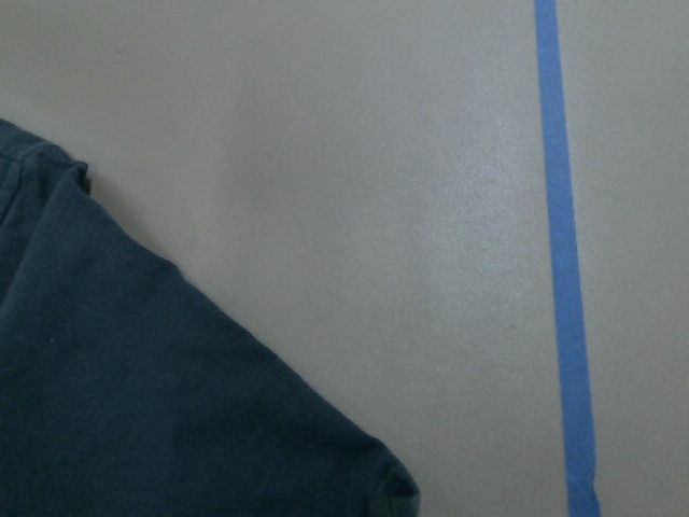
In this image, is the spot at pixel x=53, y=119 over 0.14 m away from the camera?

yep

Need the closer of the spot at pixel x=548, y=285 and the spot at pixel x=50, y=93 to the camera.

the spot at pixel x=548, y=285

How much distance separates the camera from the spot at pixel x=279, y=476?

0.170 m

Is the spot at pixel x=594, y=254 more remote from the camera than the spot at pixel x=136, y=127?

nope

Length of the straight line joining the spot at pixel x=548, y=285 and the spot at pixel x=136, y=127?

0.201 m

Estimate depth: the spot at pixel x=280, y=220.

0.212 m

